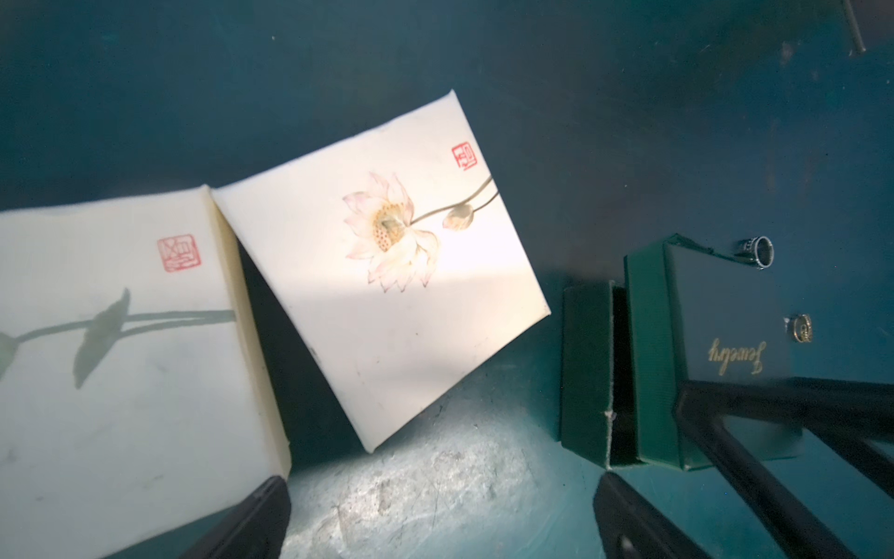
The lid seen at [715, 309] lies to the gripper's right.
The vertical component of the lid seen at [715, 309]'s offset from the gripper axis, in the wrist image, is 1 inch up.
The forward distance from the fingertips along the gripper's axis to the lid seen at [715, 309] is 2 inches.
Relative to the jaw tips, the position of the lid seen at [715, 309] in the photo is higher.
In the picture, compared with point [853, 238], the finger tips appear lower.
